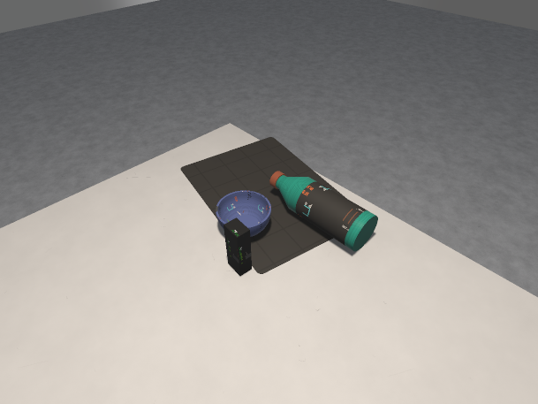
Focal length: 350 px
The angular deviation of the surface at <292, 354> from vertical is 90°.
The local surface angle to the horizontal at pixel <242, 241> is 90°.
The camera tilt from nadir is 48°.
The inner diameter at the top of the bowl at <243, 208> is 81 mm.
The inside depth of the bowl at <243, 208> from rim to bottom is 38 mm.
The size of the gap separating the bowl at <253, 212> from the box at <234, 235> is 19 mm.
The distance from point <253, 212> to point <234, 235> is 143 mm.
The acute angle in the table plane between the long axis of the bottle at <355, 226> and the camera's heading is 45°.
